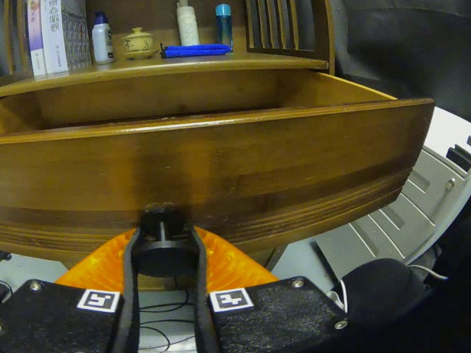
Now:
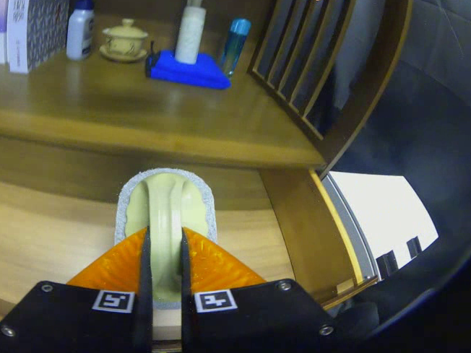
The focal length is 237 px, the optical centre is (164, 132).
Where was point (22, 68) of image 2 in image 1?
[63, 67]
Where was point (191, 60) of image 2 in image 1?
[195, 43]
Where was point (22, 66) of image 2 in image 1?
[62, 66]
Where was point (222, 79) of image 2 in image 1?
[223, 47]
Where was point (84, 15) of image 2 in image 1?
[103, 27]
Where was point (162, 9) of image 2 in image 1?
[161, 19]
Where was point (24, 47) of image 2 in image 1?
[63, 50]
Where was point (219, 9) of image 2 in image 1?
[205, 9]
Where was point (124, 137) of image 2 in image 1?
[156, 67]
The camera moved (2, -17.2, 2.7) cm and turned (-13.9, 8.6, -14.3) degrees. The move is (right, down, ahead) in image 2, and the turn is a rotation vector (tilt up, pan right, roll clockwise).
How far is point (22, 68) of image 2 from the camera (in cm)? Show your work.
In image 1: (63, 67)
Lens distortion: too large to triangulate
Estimated depth ≈ 30.1 cm
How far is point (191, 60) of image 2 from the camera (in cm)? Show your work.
In image 1: (195, 43)
Lens distortion: too large to triangulate
Estimated depth ≈ 42.7 cm
